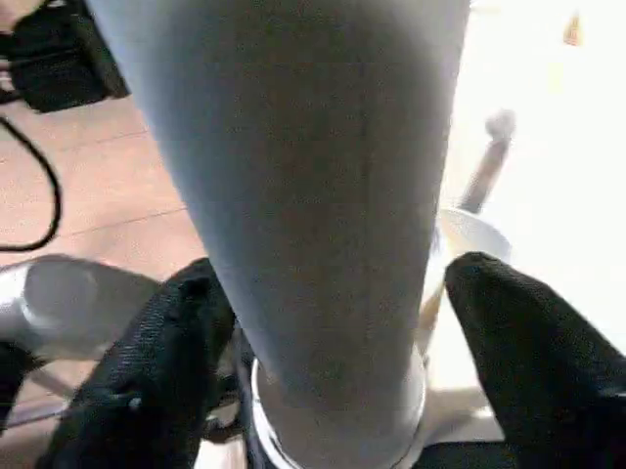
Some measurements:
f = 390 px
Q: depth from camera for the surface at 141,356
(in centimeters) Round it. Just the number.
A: 6
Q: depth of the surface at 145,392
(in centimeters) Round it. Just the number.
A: 6
